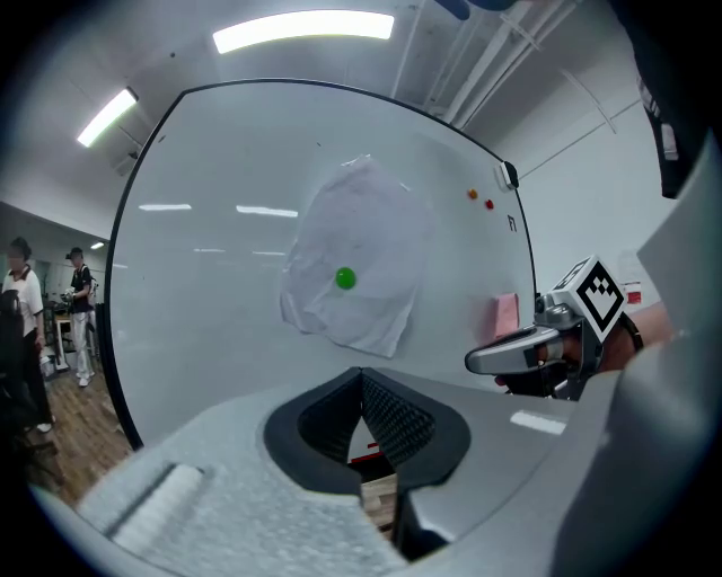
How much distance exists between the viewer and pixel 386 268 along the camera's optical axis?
0.28m

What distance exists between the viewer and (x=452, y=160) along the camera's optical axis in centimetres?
38.7

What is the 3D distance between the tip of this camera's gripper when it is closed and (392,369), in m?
0.20

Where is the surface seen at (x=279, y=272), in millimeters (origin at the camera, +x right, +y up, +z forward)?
(-120, 21, 235)

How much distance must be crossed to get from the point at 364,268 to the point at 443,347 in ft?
0.75

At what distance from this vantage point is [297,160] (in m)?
0.25

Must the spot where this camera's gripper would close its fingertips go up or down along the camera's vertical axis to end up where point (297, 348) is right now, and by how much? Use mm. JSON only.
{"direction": "down", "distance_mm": 39}

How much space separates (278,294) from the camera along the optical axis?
23.2cm

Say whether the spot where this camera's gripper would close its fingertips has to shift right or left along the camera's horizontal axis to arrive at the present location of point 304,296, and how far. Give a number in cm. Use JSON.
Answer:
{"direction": "left", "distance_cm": 9.0}

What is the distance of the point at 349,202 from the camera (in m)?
0.26

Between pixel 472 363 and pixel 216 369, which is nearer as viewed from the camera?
pixel 472 363

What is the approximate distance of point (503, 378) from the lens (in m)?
0.17

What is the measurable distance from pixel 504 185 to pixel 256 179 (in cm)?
80.1

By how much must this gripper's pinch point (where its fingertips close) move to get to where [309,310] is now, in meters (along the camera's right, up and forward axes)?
(-0.083, 0.018, 0.131)

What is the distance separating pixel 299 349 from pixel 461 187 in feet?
1.75

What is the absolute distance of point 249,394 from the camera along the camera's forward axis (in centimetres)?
20.7

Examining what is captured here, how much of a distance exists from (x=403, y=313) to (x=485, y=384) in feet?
1.16

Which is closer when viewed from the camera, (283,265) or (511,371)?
(511,371)

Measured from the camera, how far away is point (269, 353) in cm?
22.2

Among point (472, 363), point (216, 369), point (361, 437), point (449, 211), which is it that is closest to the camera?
point (472, 363)

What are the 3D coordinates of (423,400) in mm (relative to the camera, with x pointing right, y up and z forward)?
(28, -51, 65)

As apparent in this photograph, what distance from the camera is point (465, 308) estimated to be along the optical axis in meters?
0.34

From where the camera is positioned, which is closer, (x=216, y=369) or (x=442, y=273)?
(x=216, y=369)

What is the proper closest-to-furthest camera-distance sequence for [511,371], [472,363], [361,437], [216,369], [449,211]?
1. [511,371]
2. [472,363]
3. [216,369]
4. [361,437]
5. [449,211]

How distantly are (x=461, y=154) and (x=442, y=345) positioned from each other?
0.56m

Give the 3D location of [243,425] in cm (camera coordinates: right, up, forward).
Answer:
(-19.0, -22.5, 19.6)

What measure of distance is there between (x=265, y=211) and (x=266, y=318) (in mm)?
165
